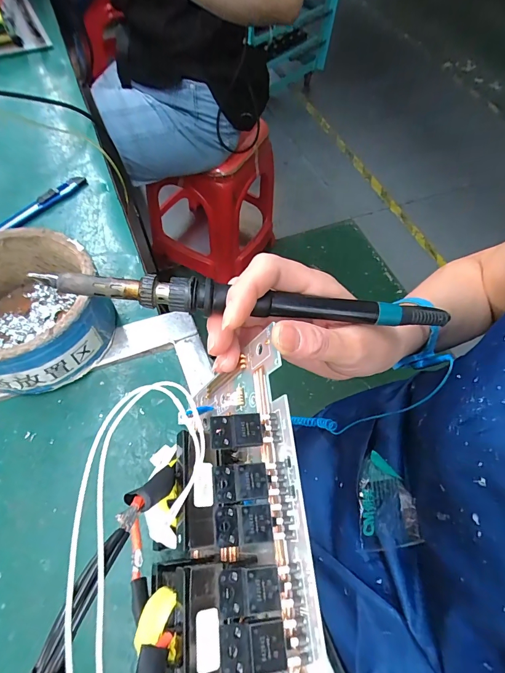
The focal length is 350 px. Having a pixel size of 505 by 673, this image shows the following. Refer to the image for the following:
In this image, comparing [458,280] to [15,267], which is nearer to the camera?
[15,267]

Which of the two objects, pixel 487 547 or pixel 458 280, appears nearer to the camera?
pixel 487 547

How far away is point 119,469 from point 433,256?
1.538 meters

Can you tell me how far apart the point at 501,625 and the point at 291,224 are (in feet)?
5.104

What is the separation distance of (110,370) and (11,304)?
0.387ft

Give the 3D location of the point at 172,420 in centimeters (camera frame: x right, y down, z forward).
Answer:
(-6.5, 6.8, 28.3)

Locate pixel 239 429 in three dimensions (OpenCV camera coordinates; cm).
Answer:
(-0.6, 4.4, 16.3)

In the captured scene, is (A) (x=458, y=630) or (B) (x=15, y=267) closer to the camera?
(A) (x=458, y=630)

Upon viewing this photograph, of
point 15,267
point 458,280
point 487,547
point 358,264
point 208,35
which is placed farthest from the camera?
point 358,264

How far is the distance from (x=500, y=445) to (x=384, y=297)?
1265 mm

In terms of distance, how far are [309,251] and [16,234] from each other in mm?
1248

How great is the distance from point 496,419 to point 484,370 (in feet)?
0.117

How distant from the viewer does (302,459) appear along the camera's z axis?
42.0cm

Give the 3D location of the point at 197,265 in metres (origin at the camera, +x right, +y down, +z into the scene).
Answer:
(-0.192, -0.246, 1.198)

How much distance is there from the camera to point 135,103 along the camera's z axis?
2.425 ft

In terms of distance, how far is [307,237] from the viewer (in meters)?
1.463

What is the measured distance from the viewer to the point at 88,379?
29.3 cm

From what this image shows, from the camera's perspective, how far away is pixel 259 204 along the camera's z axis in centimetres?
140.2

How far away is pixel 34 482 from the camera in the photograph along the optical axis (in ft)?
0.836

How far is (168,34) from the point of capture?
24.56 inches

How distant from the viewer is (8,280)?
12.32 inches

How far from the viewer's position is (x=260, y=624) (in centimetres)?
13.0

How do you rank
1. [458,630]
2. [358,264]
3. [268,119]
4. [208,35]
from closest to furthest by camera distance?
1. [458,630]
2. [208,35]
3. [358,264]
4. [268,119]
